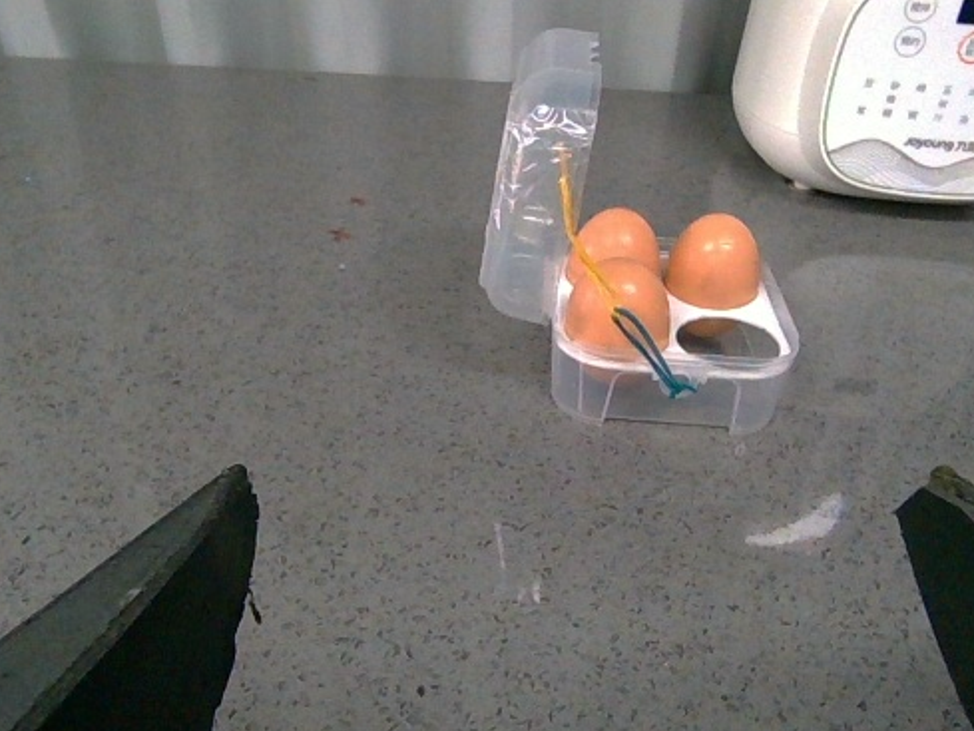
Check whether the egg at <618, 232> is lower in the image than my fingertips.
No
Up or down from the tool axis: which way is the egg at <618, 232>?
Down
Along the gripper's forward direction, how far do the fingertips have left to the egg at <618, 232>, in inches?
Roughly 9.6 in
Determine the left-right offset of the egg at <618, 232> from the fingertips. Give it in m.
0.039 m right
